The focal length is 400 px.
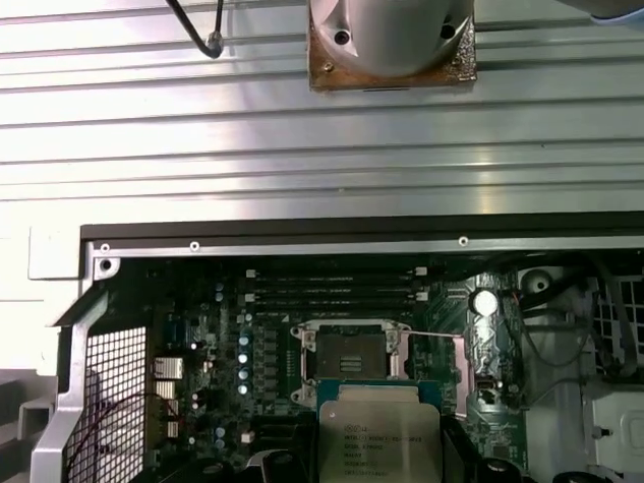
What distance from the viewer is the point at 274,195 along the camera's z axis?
385 millimetres

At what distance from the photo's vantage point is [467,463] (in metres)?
0.105

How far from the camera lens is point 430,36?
1.119 ft

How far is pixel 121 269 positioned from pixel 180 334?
5.97 inches

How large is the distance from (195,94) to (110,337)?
0.252 meters

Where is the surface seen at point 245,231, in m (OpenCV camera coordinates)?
(-0.039, -0.005, 0.208)

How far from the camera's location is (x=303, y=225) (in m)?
0.206

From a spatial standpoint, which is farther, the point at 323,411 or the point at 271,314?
the point at 271,314

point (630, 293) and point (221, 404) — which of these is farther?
point (221, 404)

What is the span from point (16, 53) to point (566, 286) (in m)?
0.596

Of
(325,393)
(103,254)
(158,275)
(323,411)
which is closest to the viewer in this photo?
(323,411)

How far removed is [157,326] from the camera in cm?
33.6

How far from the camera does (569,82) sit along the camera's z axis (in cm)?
37.8

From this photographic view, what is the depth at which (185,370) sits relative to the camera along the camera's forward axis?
1.104 ft

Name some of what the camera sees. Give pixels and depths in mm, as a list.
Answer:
- motherboard (250,343): 348 mm

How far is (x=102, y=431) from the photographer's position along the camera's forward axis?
9.78 inches

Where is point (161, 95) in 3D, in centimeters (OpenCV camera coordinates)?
(-16.3, -14.8, 40.6)

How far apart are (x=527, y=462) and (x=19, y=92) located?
0.599m
